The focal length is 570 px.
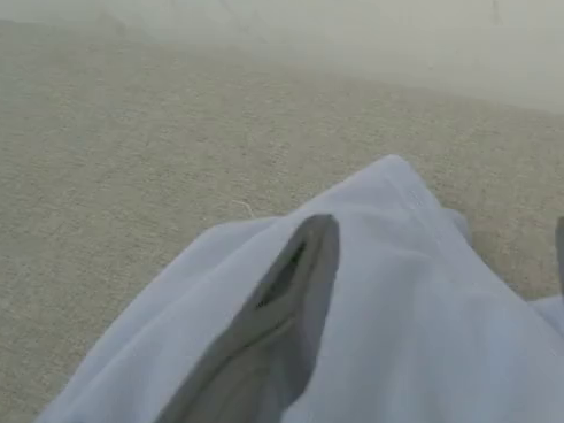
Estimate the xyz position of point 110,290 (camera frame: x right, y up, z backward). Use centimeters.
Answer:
(-7.4, -3.5, -29.2)

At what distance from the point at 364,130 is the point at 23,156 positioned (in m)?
0.197

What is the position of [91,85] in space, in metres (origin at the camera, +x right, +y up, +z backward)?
(-0.127, 0.088, -0.435)

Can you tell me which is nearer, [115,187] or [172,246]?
[172,246]

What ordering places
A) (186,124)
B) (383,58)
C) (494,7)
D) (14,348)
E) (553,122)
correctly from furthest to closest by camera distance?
(383,58)
(494,7)
(186,124)
(553,122)
(14,348)

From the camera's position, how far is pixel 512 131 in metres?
0.332

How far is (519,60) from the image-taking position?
45.2cm

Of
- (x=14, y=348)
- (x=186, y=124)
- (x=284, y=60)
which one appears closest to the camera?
(x=14, y=348)

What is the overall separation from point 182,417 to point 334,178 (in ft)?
0.820

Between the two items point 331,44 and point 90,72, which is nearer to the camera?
point 90,72

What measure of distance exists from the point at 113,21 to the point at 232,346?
645 mm

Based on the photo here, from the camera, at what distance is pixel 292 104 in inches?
15.20

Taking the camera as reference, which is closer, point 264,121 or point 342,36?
point 264,121

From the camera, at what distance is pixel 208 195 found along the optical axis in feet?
1.070

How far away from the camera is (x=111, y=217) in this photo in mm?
328

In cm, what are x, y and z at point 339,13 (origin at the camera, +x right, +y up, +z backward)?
(4.9, 18.0, -51.1)

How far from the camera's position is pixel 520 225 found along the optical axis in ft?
0.887

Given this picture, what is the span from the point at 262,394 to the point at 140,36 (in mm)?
638

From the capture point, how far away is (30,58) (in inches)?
18.95

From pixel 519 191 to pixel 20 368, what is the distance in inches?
9.51

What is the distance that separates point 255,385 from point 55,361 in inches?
8.41

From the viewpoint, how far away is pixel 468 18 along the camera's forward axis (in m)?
0.447

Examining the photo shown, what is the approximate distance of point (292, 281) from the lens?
9.7 centimetres
